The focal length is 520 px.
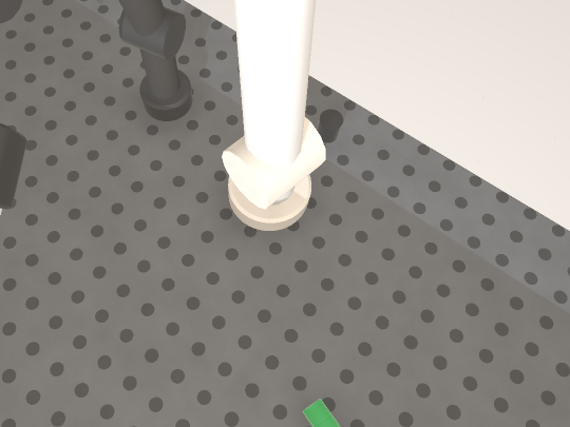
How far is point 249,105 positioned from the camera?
0.47m

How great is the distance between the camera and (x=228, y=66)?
29.42 inches

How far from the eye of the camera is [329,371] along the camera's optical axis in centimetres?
59.5

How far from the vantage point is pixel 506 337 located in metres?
0.63

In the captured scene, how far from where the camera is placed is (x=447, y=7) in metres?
1.65

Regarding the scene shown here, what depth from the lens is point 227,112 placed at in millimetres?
718

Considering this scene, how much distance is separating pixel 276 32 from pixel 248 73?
57 millimetres

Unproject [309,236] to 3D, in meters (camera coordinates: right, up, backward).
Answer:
(0.030, -0.029, -0.657)

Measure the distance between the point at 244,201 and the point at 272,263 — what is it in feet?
0.28

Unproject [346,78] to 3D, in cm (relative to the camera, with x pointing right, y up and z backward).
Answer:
(17.1, 38.4, -151.6)

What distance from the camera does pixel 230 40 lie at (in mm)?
766

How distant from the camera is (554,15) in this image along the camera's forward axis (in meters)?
1.67

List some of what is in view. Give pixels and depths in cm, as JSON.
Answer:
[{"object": "cylinder", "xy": [329, 124], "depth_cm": 68.4}]
